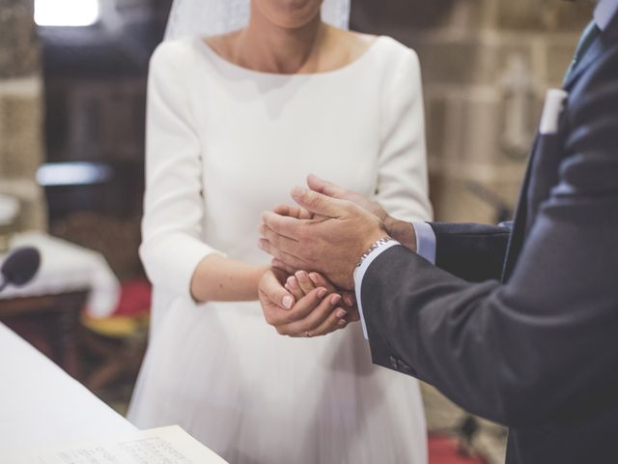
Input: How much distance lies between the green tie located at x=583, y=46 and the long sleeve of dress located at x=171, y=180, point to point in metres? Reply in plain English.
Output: I get 0.71 meters.
